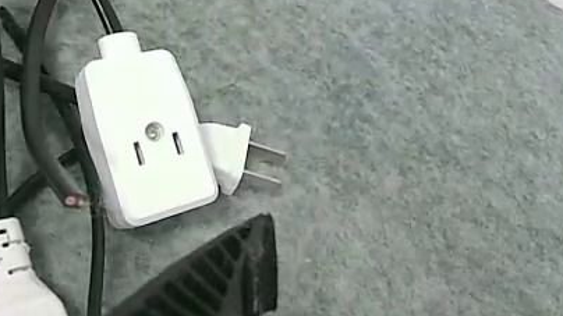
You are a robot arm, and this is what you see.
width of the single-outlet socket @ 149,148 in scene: 3.4 cm
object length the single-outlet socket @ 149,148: 6.1 cm
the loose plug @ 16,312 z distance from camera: 16.0 cm
